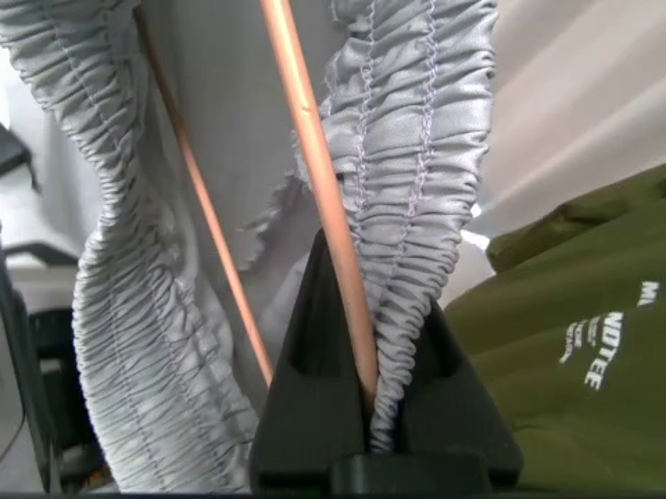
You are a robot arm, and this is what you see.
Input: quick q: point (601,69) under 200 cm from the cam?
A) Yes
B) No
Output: A)
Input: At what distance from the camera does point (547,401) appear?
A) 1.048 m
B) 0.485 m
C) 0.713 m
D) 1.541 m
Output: B)
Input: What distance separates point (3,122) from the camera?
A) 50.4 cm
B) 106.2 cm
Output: B)
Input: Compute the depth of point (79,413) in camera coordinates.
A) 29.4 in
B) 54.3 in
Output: A)
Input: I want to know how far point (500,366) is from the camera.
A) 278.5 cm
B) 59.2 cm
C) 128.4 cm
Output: B)
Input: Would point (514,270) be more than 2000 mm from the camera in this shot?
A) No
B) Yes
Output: A)
